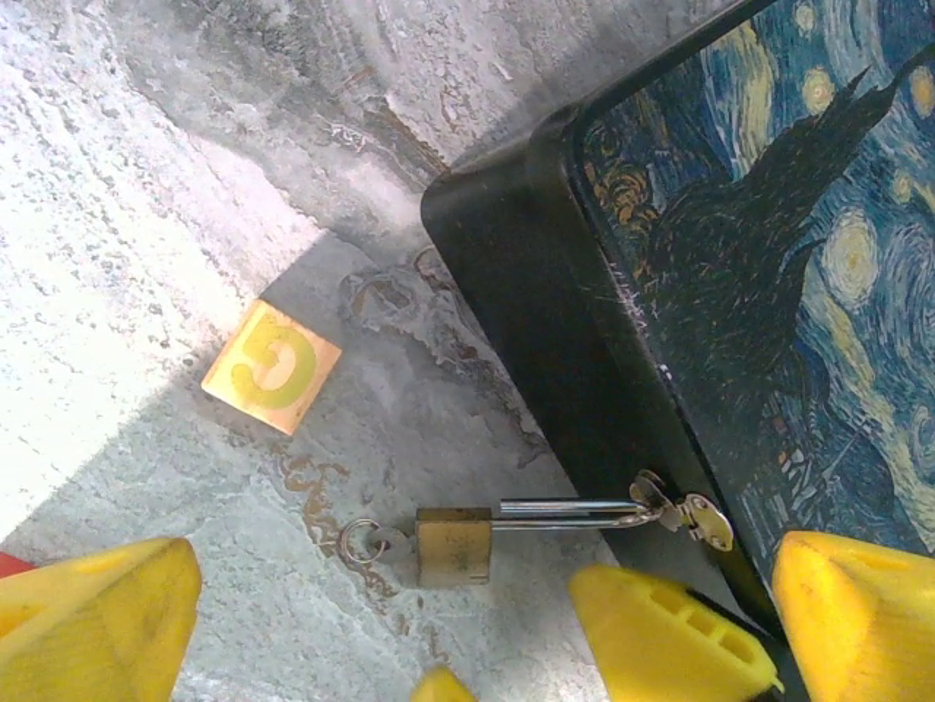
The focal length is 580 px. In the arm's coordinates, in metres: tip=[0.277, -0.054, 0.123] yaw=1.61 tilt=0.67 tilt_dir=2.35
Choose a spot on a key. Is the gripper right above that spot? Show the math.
Key: at (361, 541)
Where the gripper would land: (314, 454)
Offset right in the image ≈ 0.017 m
Offset up in the image ≈ -0.033 m
Image right, in the arm's axes = (cos(yaw), sin(yaw)) = (cos(1.61), sin(1.61)) = (-0.039, 0.999)
Image up, in the arm's axes = (-sin(yaw), cos(yaw)) = (-0.999, -0.039)
Move = offset right * image right + offset up * image up = 0.017 * (-0.039, 0.999) + (-0.033) * (-0.999, -0.039) = (0.032, 0.018) m
Goal = tip + move = (0.277, -0.054) + (0.032, 0.018) = (0.309, -0.036) m
Distance to move = sqrt(0.032^2 + 0.018^2) = 0.037 m
Lined up (within 0.02 m)? 0.037 >= 0.02, so no
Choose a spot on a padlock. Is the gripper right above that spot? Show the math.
Padlock: at (453, 544)
Where the gripper would land: (314, 454)
Offset right in the image ≈ 0.042 m
Offset up in the image ≈ -0.032 m
Image right, in the arm's axes = (cos(yaw), sin(yaw)) = (cos(1.61), sin(1.61)) = (-0.039, 0.999)
Image up, in the arm's axes = (-sin(yaw), cos(yaw)) = (-0.999, -0.039)
Move = offset right * image right + offset up * image up = 0.042 * (-0.039, 0.999) + (-0.032) * (-0.999, -0.039) = (0.030, 0.043) m
Goal = tip + move = (0.277, -0.054) + (0.030, 0.043) = (0.307, -0.011) m
Distance to move = sqrt(0.030^2 + 0.043^2) = 0.052 m
Lined up (within 0.02 m)? 0.052 >= 0.02, so no
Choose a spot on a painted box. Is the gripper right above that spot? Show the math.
Painted box: at (731, 293)
Where the gripper would land: (314, 454)
Offset right in the image ≈ 0.093 m
Offset up in the image ≈ 0.049 m
Image right, in the arm's axes = (cos(yaw), sin(yaw)) = (cos(1.61), sin(1.61)) = (-0.039, 0.999)
Image up, in the arm's axes = (-sin(yaw), cos(yaw)) = (-0.999, -0.039)
Move = offset right * image right + offset up * image up = 0.093 * (-0.039, 0.999) + 0.049 * (-0.999, -0.039) = (-0.053, 0.091) m
Goal = tip + move = (0.277, -0.054) + (-0.053, 0.091) = (0.224, 0.037) m
Distance to move = sqrt((-0.053)^2 + 0.091^2) = 0.105 m
Lined up (within 0.02 m)? 0.105 >= 0.02, so no
